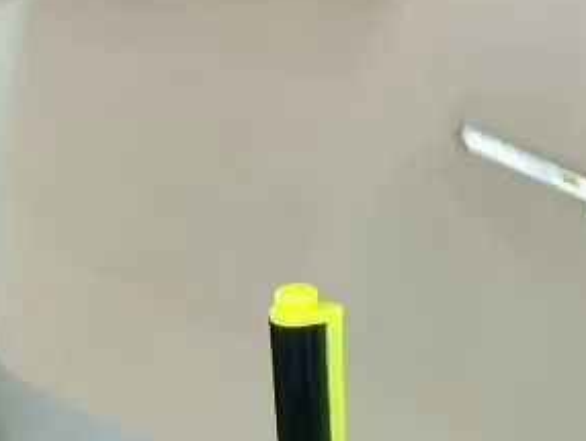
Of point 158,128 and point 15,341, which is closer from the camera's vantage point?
point 158,128

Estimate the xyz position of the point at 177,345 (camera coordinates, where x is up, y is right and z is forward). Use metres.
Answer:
(-0.095, -0.089, 0.555)

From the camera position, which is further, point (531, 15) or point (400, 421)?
point (400, 421)

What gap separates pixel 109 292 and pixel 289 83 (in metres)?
0.218

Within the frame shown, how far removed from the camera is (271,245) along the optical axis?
1.679ft

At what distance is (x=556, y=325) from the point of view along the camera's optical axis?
18.26 inches

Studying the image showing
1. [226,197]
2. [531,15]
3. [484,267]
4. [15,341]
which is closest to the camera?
[531,15]

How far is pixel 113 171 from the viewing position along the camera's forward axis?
0.535 meters

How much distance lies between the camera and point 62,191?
553 millimetres

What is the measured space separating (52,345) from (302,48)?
0.324 meters

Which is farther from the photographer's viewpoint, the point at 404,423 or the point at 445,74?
the point at 404,423

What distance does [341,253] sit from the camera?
498 millimetres

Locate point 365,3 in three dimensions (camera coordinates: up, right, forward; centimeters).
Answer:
(13.7, 4.6, 45.3)

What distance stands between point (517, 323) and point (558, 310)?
0.094ft

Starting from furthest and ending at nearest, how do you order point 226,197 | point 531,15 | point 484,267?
point 226,197, point 484,267, point 531,15

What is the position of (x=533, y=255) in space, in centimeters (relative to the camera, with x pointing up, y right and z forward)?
(-2.1, 15.4, 45.9)

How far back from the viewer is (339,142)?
0.480 meters

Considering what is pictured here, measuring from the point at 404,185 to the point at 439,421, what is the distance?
0.558 feet

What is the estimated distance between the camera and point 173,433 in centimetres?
57.9

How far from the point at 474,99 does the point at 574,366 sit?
7.42 inches

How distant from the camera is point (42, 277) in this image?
0.579 meters

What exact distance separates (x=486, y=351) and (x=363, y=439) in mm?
116

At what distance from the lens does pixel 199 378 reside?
0.557 meters
